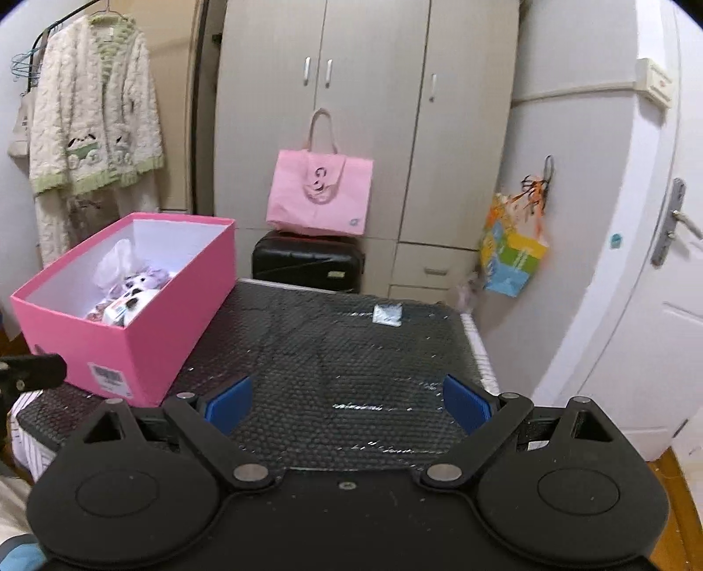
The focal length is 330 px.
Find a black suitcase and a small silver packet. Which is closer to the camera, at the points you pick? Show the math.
Black suitcase: pixel (308, 264), depth ≈ 100.0 cm
Small silver packet: pixel (387, 314), depth ≈ 48.3 cm
Compare the depths: 48.3 < 100.0
Answer: small silver packet
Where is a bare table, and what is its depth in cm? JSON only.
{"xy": [351, 352], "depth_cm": 40.6}
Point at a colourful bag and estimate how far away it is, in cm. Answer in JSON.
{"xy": [509, 254], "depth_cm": 79.5}
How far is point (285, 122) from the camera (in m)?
0.97
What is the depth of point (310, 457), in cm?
27.2
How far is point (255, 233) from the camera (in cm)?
117.0
